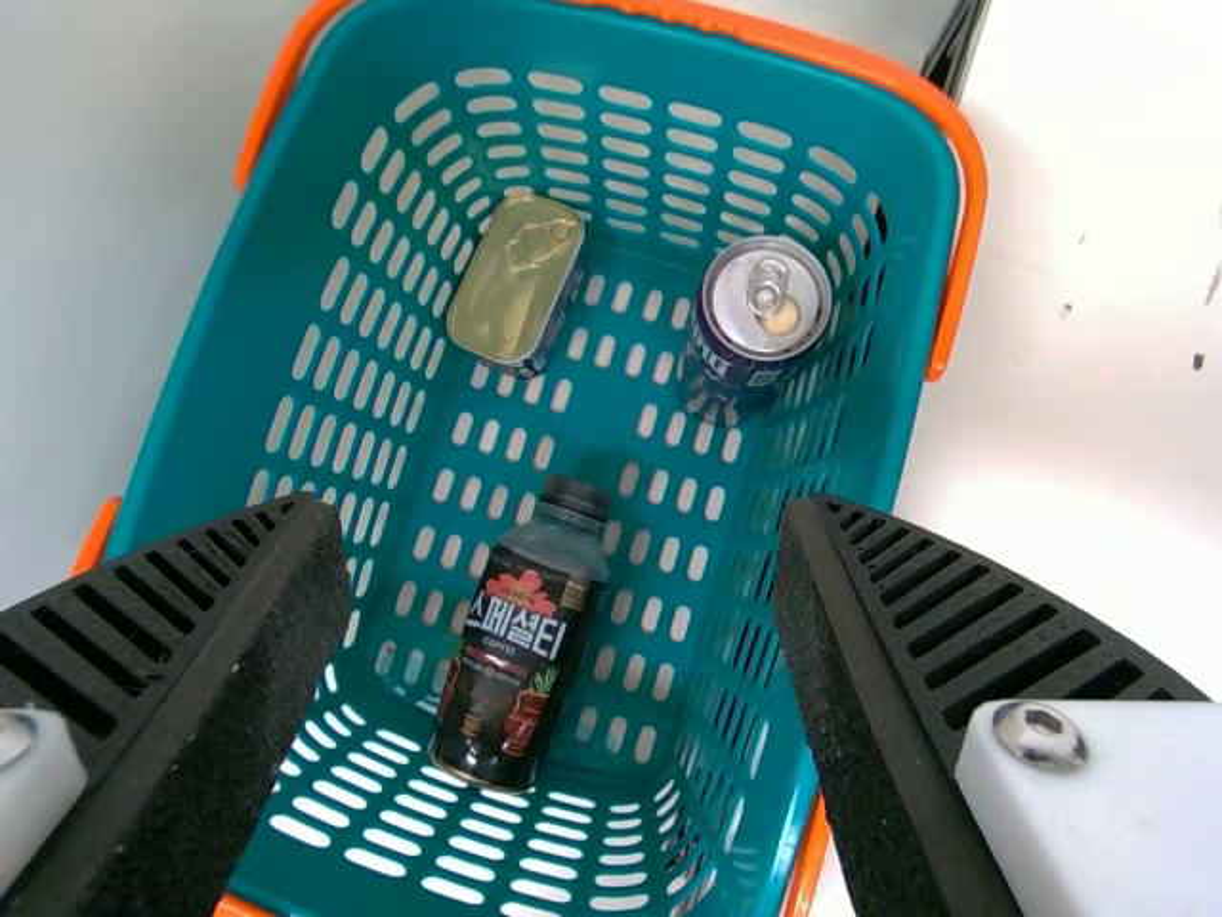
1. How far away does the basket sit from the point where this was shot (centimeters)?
27.8 centimetres.
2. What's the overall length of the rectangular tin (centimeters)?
10.4 centimetres.
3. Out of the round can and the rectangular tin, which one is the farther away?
The rectangular tin.
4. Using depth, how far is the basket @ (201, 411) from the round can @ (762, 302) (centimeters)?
22.6 centimetres.
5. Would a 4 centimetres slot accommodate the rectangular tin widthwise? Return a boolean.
False
